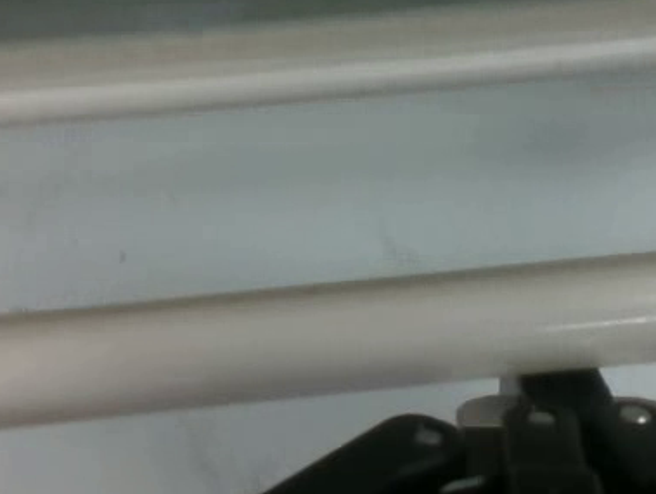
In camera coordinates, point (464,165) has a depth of 14.3 inches.
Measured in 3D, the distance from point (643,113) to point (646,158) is 0.8 inches.
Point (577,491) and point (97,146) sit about 11.6 inches from each other.
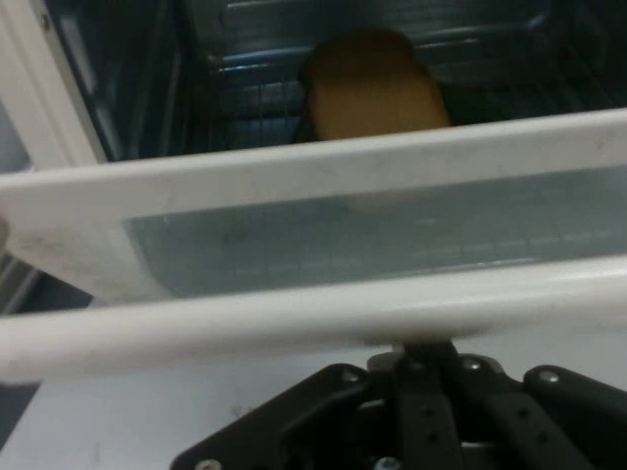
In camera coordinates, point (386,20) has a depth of 25.1 inches.
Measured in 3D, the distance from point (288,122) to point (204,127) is 3.2 inches.
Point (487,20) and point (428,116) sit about 9.9 inches from each other.
